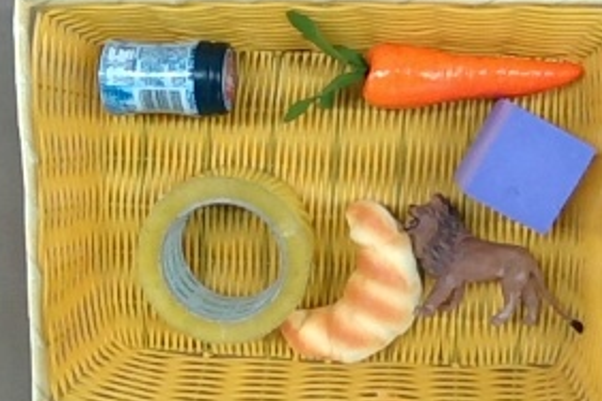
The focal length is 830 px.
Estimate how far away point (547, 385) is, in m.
0.56
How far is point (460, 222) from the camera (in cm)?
54.8
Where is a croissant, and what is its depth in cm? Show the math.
Location: (353, 327)
Edges: (327, 358), (400, 228)
Apparent size = sqrt((400 - 327)^2 + (358 - 228)^2) = 149 px
True size ≈ 10.2 cm
Distance from the camera = focal length * true size / apparent size = 830 * 10.2 / 149 = 56.8 cm
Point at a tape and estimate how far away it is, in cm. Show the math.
Location: (214, 316)
Edges: (137, 258), (312, 258)
Apparent size = 312 - 137 = 175 px
True size ≈ 11.2 cm
Distance from the camera = focal length * true size / apparent size = 830 * 11.2 / 175 = 53.1 cm
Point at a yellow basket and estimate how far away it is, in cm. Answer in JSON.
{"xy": [462, 385], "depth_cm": 56.8}
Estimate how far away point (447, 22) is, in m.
0.51
